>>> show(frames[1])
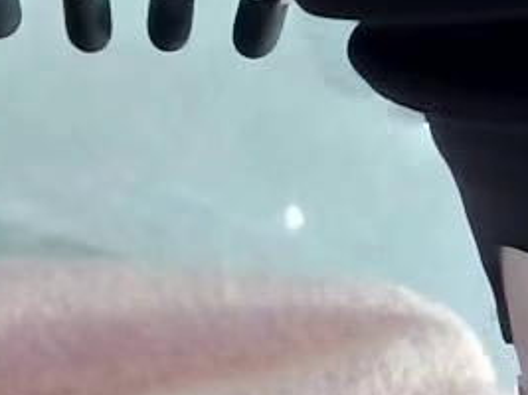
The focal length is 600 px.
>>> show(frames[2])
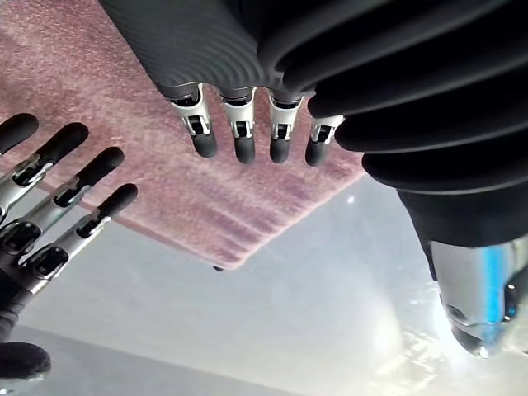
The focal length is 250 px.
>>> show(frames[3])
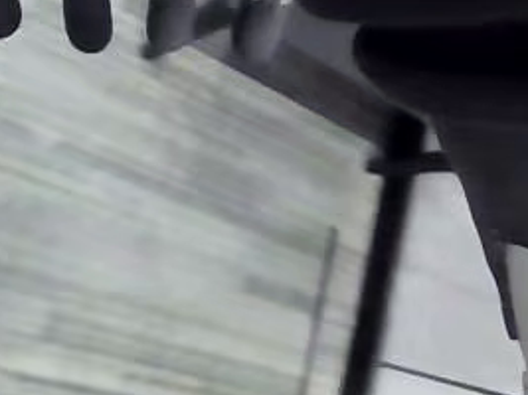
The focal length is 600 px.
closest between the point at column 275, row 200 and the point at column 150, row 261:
The point at column 150, row 261.
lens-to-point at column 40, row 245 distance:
59.8 centimetres.
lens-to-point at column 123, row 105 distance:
66.4 centimetres.
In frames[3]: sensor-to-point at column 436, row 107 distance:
7.1 centimetres.
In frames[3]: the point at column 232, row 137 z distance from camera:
75.5 centimetres.
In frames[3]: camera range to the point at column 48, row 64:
60.7 centimetres.
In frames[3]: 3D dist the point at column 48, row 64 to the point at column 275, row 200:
34.3 centimetres.
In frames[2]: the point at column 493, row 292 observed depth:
9.5 centimetres.
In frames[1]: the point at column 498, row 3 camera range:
5.5 centimetres.
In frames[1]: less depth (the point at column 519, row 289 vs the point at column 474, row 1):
The point at column 474, row 1.
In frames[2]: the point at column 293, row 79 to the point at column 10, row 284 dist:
16.4 centimetres.
